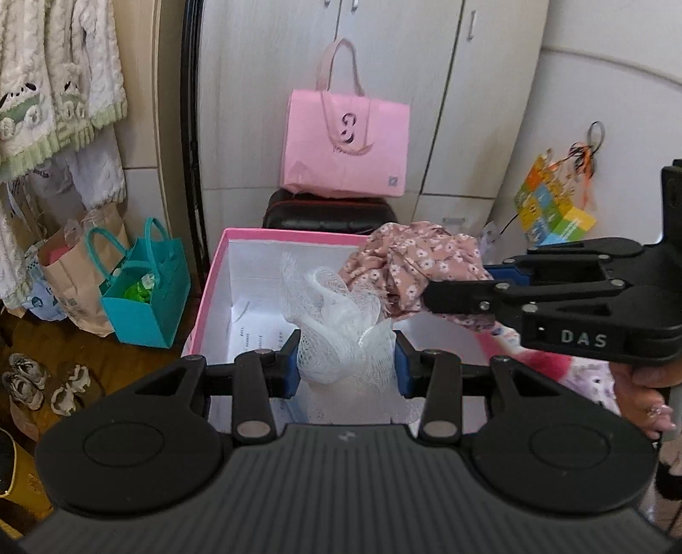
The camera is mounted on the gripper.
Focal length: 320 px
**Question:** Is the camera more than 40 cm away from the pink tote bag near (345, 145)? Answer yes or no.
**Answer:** yes

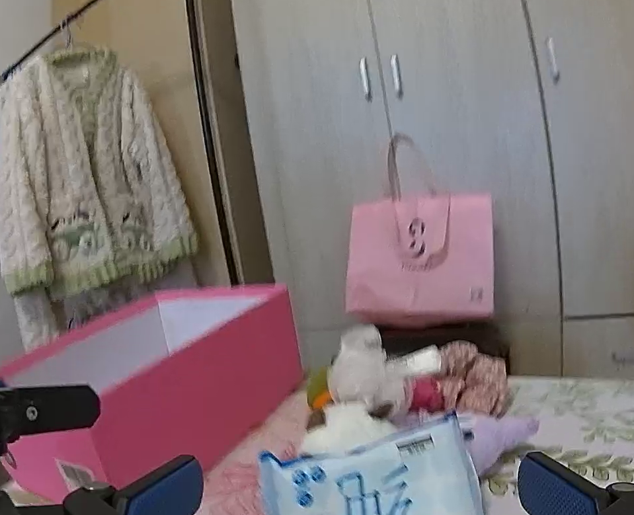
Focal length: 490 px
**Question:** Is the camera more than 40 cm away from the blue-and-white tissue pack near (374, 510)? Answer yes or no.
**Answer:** no

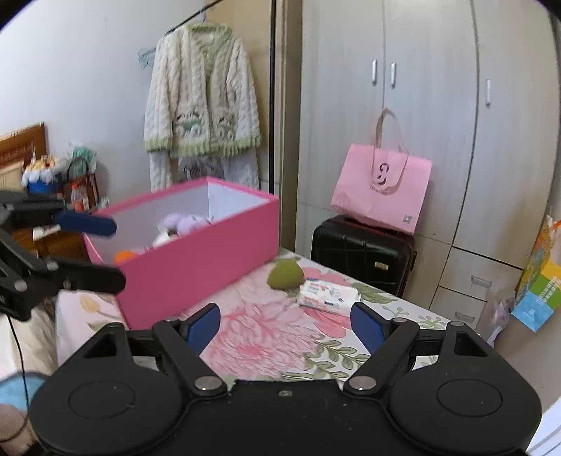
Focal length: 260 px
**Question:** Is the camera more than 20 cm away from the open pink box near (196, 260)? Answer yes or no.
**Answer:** yes

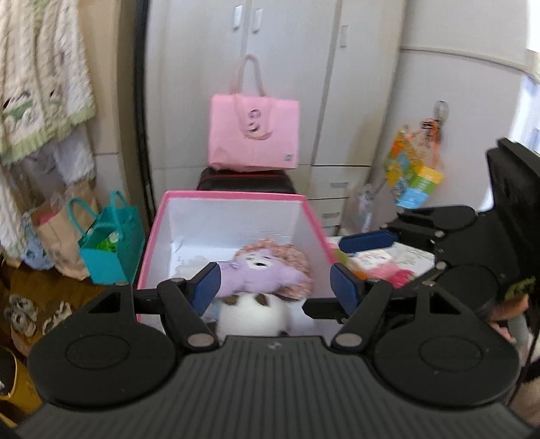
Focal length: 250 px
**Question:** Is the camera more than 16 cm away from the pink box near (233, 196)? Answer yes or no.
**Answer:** yes

